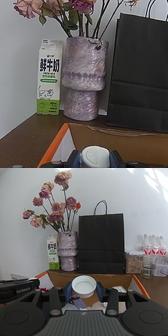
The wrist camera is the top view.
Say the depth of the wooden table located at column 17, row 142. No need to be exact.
14 in.
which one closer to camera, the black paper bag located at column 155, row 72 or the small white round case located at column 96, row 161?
The small white round case.
